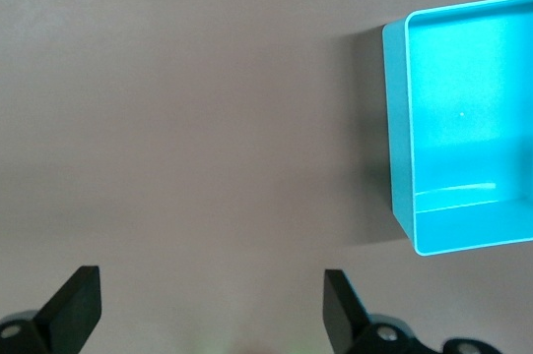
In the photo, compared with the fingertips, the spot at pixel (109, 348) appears lower.
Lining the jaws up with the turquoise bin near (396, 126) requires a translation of 23.6 cm right and 3.1 cm up.
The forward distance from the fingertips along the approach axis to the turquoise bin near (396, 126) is 38.1 cm.
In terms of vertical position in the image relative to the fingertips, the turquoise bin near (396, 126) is further up.
